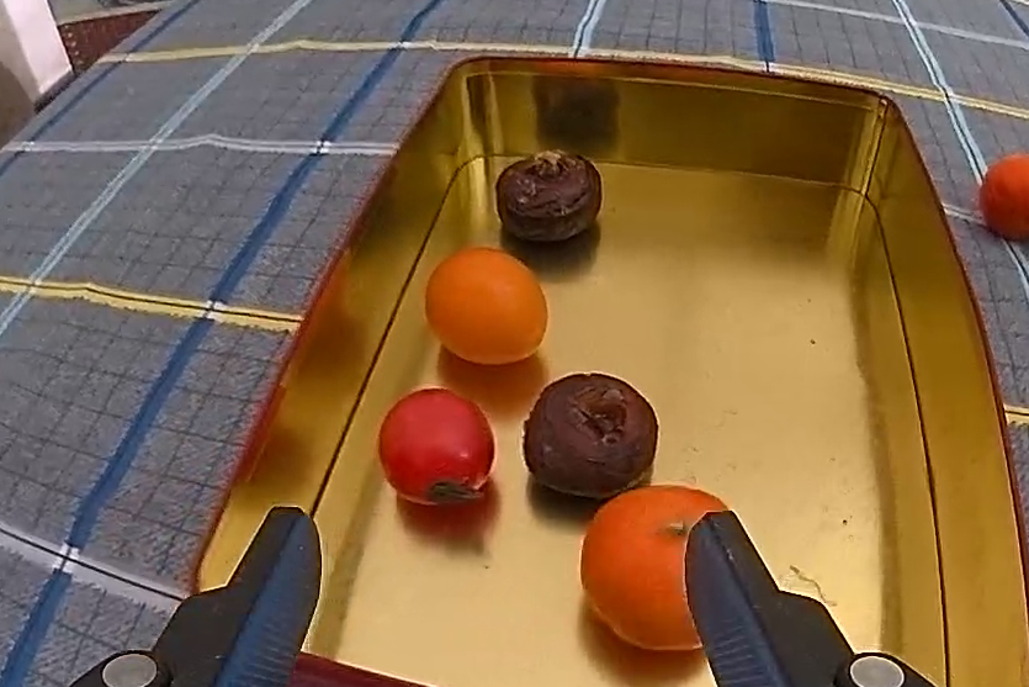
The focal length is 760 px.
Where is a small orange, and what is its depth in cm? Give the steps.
Pixel: (484, 299)
Endpoints: (424, 305), (546, 305)
Apparent span = 546 - 424 = 122 px
Real span: about 3.6 cm
Depth = focal length * real span / apparent span = 760 * 3.6 / 122 = 22.4 cm
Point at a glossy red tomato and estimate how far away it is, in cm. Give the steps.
Pixel: (436, 444)
Endpoints: (378, 445), (494, 445)
Apparent span = 494 - 378 = 116 px
Real span: about 3.0 cm
Depth = focal length * real span / apparent span = 760 * 3.0 / 116 = 19.7 cm
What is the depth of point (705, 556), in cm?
10.4
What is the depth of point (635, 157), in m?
0.305
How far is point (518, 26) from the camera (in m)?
0.418
